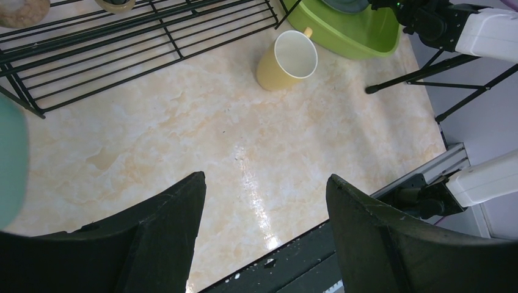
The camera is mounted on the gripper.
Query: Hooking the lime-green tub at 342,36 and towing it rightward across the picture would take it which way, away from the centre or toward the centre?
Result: away from the centre
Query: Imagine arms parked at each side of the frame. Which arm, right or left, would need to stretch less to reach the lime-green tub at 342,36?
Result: right
